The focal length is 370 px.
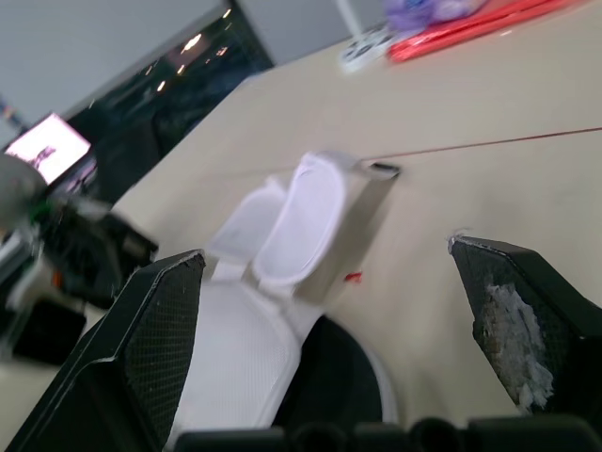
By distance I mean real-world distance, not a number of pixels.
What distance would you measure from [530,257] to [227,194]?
0.39 metres

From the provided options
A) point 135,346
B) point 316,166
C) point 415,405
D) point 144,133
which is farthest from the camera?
point 144,133

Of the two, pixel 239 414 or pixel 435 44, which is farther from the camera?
pixel 435 44

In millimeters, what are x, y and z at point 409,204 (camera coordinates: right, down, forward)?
(75, -15, 257)

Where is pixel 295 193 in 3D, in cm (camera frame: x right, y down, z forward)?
(-0.5, -2.1, 23.2)

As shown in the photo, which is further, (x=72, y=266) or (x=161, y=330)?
(x=72, y=266)

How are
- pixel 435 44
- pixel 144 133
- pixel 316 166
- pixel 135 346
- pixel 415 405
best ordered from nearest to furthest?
pixel 135 346
pixel 415 405
pixel 316 166
pixel 435 44
pixel 144 133

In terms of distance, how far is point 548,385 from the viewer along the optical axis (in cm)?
6.3

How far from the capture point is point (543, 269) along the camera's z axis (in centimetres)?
7.0

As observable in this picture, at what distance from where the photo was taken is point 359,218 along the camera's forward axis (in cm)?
27.4

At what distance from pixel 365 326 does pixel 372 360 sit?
0.084 feet

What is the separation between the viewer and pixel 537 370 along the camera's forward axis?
6.6cm

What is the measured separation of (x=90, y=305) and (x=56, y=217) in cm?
6.7

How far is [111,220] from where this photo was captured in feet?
0.84

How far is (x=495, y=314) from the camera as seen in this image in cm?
7.9

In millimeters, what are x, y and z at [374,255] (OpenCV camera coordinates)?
(47, 19, 241)

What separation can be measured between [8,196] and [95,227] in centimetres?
9.4

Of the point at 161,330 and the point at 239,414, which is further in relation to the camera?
the point at 239,414

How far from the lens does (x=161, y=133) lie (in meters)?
1.01

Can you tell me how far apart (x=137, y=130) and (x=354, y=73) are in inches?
28.58

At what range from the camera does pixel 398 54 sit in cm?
45.9

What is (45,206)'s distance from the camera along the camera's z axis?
10.80 inches
